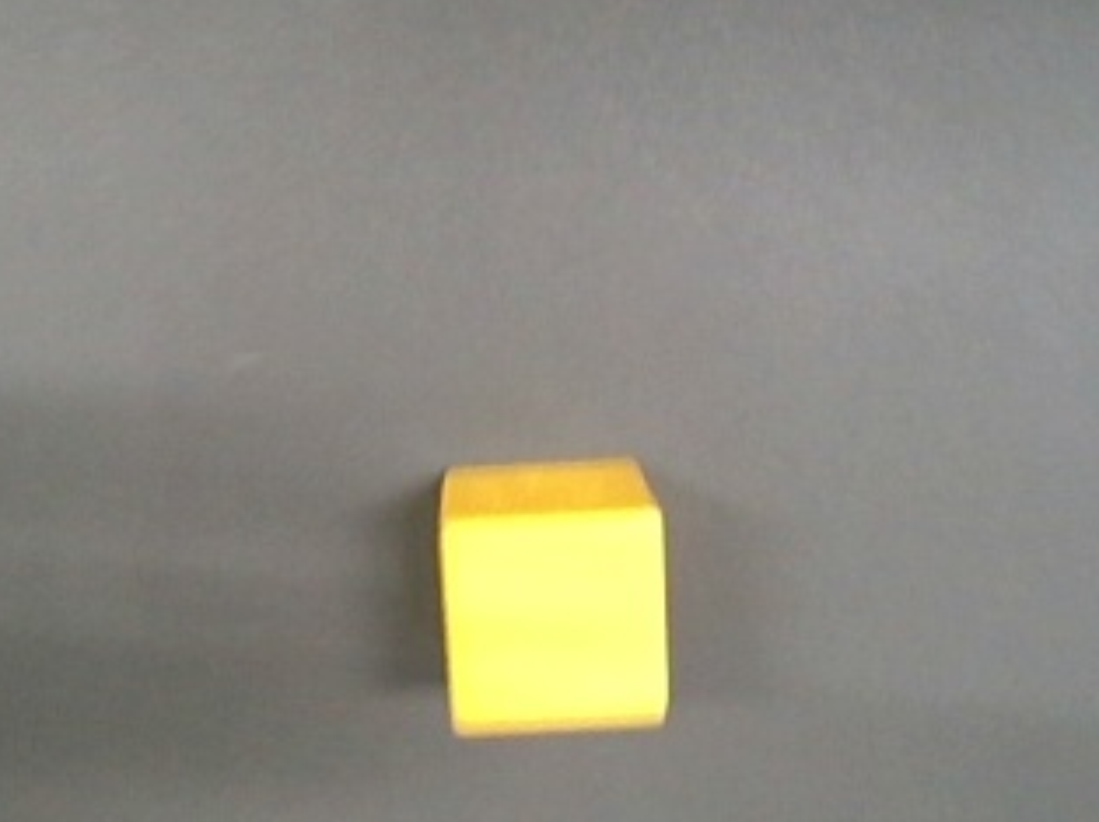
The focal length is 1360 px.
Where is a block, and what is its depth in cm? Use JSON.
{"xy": [554, 547], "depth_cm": 30.1}
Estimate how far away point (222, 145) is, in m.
0.329
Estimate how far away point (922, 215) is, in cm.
33.1
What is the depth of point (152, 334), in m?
0.338
